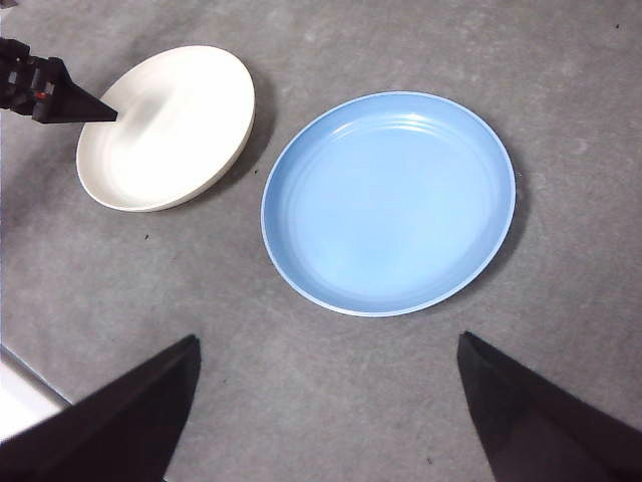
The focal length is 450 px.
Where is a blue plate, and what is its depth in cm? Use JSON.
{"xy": [390, 201], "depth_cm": 37.4}
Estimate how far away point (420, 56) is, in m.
0.436
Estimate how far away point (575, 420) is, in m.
0.078
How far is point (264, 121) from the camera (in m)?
0.457
